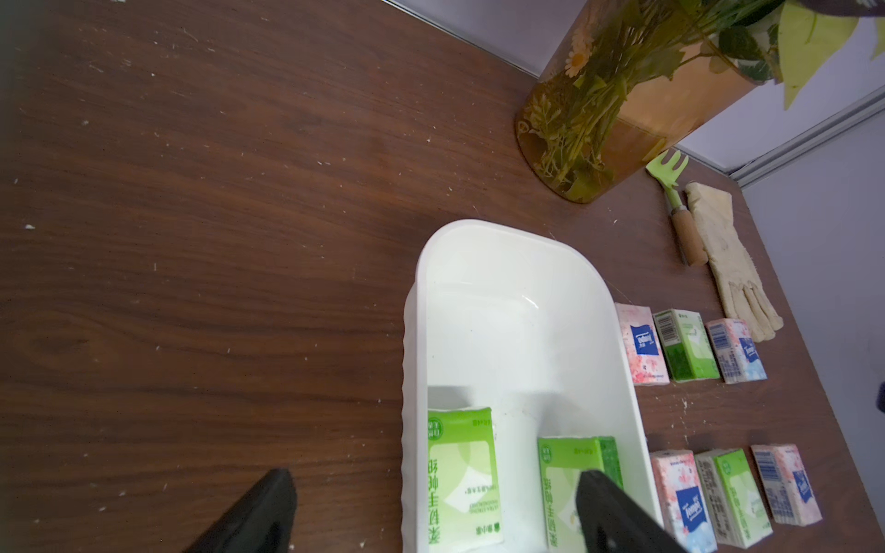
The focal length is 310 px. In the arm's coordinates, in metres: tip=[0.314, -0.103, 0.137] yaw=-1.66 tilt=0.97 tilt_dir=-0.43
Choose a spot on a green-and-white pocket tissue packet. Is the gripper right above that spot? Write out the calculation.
Green-and-white pocket tissue packet: pixel (462, 467)
Going straight down, the gripper lands at: (360, 462)
Offset right in the picture ≈ 0.055 m
Offset up in the picture ≈ -0.002 m
Picture right, in the arm's axes = (cos(yaw), sin(yaw)) = (cos(-1.66), sin(-1.66)) = (-0.089, -0.996)
Picture up, in the arm's axes = (-sin(yaw), cos(yaw)) = (0.996, -0.089)
Move = offset right · picture right + offset up · picture up = 0.055 · (-0.089, -0.996) + (-0.002) · (0.996, -0.089) = (-0.007, -0.055) m
Target = tip + move = (0.314, -0.103) + (-0.007, -0.055) = (0.307, -0.158) m
Distance to move = √((-0.007)² + (-0.055)²) = 0.055 m
Lined up (within 0.02 m)? 0.055 ≥ 0.02, so no
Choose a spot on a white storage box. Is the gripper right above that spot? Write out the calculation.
White storage box: pixel (511, 342)
Going straight down, the gripper lands at: (360, 462)
Offset right in the picture ≈ 0.120 m
Offset up in the picture ≈ 0.086 m
Picture right, in the arm's axes = (cos(yaw), sin(yaw)) = (cos(-1.66), sin(-1.66)) = (-0.089, -0.996)
Picture up, in the arm's axes = (-sin(yaw), cos(yaw)) = (0.996, -0.089)
Move = offset right · picture right + offset up · picture up = 0.120 · (-0.089, -0.996) + 0.086 · (0.996, -0.089) = (0.075, -0.127) m
Target = tip + move = (0.314, -0.103) + (0.075, -0.127) = (0.389, -0.230) m
Distance to move = √(0.075² + (-0.127)²) = 0.147 m
Lined up (within 0.02 m)? 0.147 ≥ 0.02, so no
